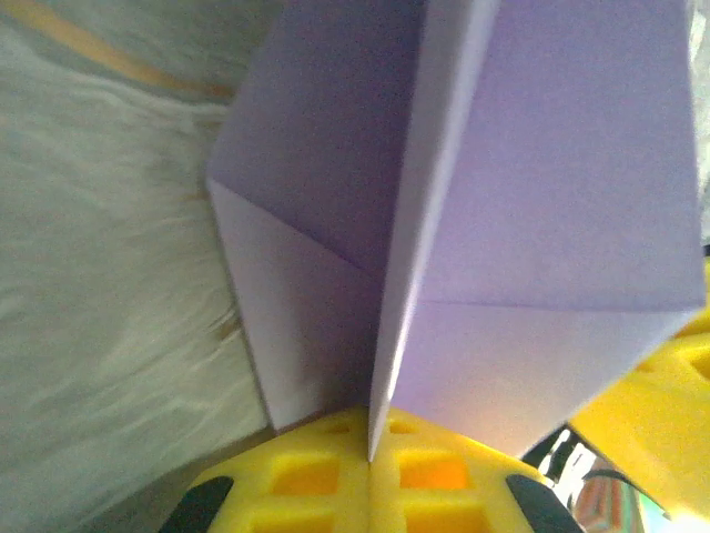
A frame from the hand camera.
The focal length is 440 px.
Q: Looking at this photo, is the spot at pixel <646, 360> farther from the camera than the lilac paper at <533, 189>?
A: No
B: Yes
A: B: Yes
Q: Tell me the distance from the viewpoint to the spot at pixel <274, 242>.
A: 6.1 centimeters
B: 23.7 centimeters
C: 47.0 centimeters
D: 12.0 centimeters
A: A: 6.1 centimeters
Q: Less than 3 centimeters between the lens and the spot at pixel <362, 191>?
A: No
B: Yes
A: A: No
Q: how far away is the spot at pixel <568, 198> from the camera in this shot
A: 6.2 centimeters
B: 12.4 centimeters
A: A: 6.2 centimeters
